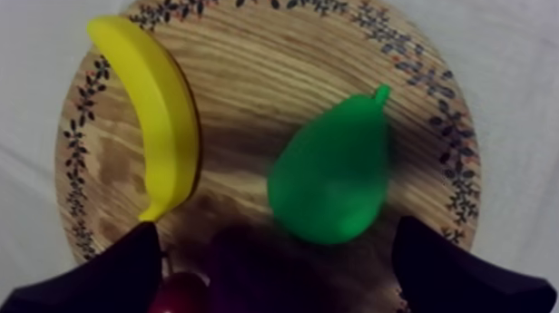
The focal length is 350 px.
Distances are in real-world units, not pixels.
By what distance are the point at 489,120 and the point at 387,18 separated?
0.099 metres

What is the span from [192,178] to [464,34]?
21.4 centimetres

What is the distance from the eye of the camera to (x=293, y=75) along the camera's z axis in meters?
0.231

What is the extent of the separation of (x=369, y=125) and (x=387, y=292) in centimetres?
12.5

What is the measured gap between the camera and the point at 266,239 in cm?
24.6

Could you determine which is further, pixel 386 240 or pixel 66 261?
pixel 66 261

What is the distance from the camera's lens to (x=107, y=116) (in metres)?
0.256

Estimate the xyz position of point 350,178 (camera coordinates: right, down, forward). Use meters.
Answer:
(0.036, 0.011, 0.174)

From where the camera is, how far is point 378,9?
0.210m

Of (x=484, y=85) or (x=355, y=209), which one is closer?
(x=355, y=209)

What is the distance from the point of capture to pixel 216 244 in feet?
0.761

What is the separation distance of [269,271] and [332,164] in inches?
3.56

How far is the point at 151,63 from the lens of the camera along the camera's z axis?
0.207 metres

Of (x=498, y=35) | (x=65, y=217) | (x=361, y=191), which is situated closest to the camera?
(x=361, y=191)

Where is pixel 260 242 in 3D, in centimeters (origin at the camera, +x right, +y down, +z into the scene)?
(-1.3, 6.2, 24.6)

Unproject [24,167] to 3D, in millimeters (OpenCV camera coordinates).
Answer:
(-262, 11, 292)

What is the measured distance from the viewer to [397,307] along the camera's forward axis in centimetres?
22.7

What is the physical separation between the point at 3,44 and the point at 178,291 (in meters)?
0.331

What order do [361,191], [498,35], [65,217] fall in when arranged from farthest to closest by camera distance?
[65,217] > [498,35] > [361,191]

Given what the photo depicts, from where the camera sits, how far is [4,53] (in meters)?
0.288

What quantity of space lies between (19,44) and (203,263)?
297 millimetres

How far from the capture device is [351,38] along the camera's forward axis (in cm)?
21.7

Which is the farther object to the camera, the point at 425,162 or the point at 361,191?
the point at 425,162
